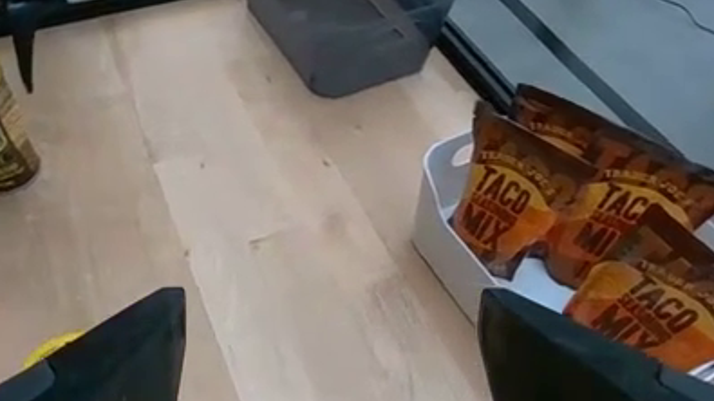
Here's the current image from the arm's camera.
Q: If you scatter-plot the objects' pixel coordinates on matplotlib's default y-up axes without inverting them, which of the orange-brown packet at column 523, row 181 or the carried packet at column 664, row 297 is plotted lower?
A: The orange-brown packet
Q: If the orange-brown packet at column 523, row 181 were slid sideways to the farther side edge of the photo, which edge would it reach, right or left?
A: Left
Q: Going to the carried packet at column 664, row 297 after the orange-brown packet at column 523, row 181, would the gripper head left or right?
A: Right
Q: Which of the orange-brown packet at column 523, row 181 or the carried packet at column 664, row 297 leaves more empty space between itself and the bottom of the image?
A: The orange-brown packet
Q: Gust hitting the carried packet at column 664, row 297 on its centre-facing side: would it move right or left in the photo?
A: Right
